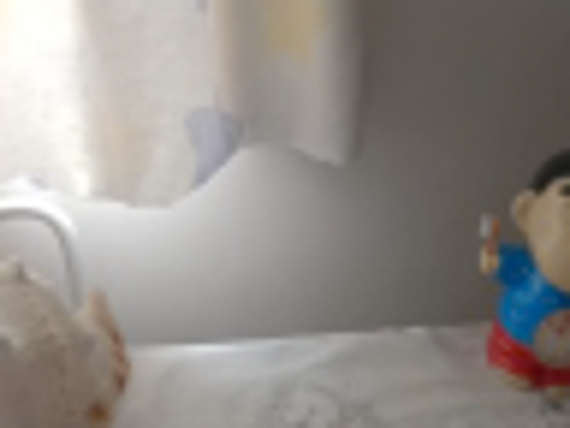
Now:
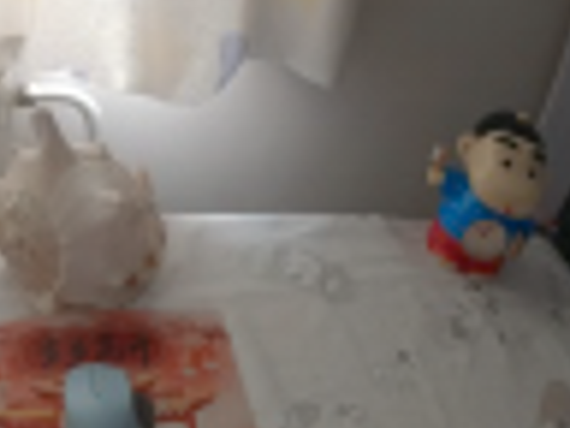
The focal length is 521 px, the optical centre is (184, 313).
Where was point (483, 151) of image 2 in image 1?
[548, 211]
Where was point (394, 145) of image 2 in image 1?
[441, 234]
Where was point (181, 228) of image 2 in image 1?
[150, 367]
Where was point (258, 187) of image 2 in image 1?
[280, 305]
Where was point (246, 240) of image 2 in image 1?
[235, 378]
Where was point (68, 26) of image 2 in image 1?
[15, 125]
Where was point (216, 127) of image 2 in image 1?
[218, 236]
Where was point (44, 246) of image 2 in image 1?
out of view
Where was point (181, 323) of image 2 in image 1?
out of view
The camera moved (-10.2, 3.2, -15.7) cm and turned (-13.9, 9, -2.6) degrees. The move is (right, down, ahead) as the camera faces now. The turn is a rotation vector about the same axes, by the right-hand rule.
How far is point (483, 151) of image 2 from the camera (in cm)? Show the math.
Same point in image 1: (548, 211)
Lens distortion: too large to triangulate
Depth: about 51.2 cm
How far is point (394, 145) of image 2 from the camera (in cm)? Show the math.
Same point in image 1: (441, 234)
Lens distortion: too large to triangulate
Depth: about 82.5 cm
